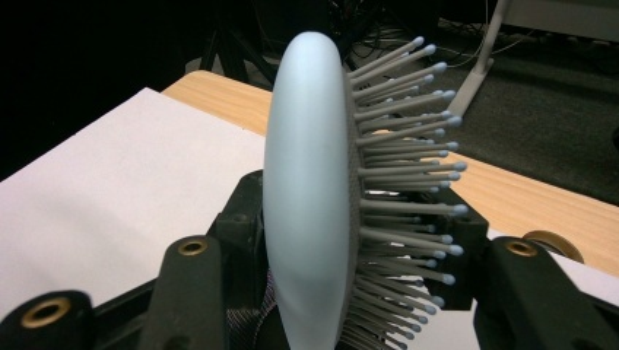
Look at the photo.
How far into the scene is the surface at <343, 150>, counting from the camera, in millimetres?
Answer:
66 millimetres
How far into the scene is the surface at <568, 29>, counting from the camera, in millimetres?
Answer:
1196 millimetres
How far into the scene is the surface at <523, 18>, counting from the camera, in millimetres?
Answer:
1245 millimetres
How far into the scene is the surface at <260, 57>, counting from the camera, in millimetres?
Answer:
1429 millimetres
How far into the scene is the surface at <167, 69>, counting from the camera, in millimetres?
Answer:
1302 millimetres
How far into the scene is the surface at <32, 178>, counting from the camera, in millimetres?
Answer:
374 millimetres
